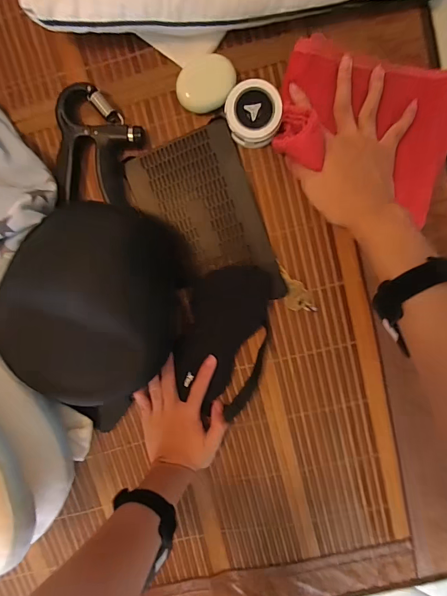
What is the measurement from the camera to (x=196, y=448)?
0.435 m

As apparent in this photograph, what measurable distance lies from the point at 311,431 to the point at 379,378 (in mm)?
107

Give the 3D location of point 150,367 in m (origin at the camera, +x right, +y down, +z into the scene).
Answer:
(-0.082, 0.078, 0.396)

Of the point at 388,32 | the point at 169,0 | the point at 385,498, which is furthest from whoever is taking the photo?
the point at 385,498

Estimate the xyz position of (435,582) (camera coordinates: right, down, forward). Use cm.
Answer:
(28.4, 38.0, 45.8)

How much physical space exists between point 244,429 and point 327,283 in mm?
213

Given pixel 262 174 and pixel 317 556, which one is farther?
pixel 317 556

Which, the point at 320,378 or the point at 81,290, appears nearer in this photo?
the point at 81,290

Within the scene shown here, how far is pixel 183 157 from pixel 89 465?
40.7 cm

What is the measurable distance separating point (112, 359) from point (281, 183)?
0.883 ft

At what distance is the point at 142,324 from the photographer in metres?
0.385

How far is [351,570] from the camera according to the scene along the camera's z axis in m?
0.465

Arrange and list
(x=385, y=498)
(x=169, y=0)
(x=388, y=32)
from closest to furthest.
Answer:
(x=169, y=0)
(x=388, y=32)
(x=385, y=498)

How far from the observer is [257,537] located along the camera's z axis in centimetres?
46.8

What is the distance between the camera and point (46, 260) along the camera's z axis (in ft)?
1.161

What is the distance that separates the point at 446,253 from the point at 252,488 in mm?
379

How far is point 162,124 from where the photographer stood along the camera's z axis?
0.403 meters

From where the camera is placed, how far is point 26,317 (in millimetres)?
365

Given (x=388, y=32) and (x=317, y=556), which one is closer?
(x=388, y=32)

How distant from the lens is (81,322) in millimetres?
368

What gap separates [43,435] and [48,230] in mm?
224

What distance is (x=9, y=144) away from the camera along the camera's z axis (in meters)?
0.382

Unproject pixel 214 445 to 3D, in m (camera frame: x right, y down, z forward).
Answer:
(-0.011, 0.184, 0.437)
